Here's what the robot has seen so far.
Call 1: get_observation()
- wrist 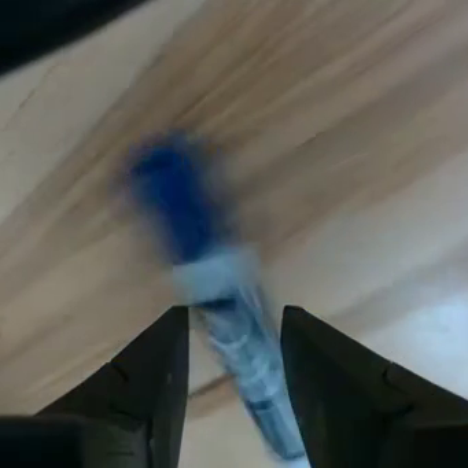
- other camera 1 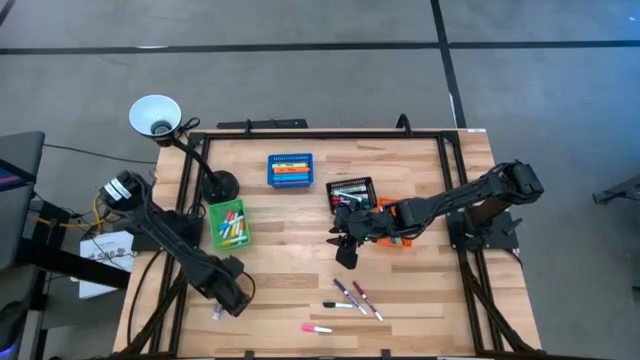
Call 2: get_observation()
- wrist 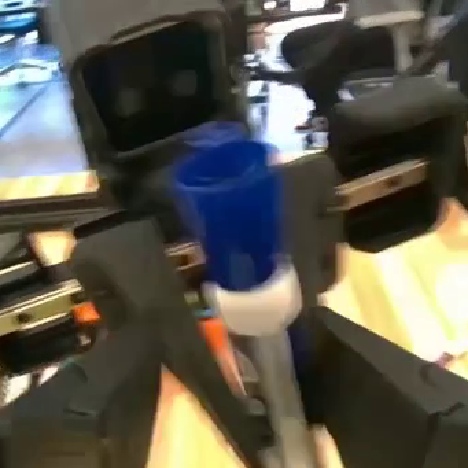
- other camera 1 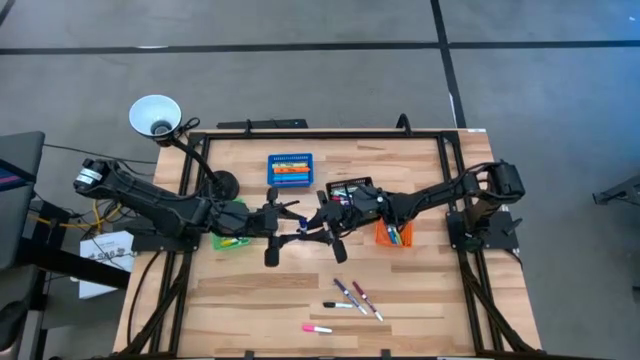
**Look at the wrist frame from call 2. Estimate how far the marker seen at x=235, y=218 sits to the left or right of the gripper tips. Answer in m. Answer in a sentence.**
The left/right displacement of the marker seen at x=235, y=218 relative to the tool tip is 0.003 meters to the left.

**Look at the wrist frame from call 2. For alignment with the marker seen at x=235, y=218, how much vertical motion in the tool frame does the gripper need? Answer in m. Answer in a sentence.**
The up/down move of the end effector in its own frame that lines it up with the marker seen at x=235, y=218 is 0.033 meters up.

